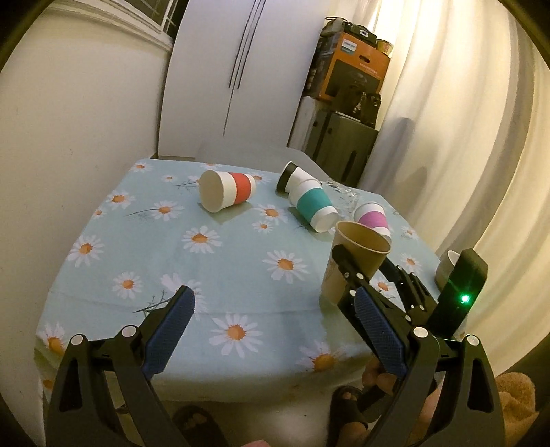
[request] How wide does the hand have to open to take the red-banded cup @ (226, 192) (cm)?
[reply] My estimate is 6.0 centimetres.
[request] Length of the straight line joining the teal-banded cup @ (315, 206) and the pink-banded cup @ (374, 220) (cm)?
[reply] The distance is about 12.4 centimetres.
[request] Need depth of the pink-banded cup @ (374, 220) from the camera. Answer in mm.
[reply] That's 384 millimetres.
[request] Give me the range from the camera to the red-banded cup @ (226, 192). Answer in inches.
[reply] Approximately 13.2 inches.
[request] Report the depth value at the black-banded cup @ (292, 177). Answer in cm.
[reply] I'd estimate 45.2 centimetres.
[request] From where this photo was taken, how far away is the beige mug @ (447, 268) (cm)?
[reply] Approximately 32.9 centimetres.
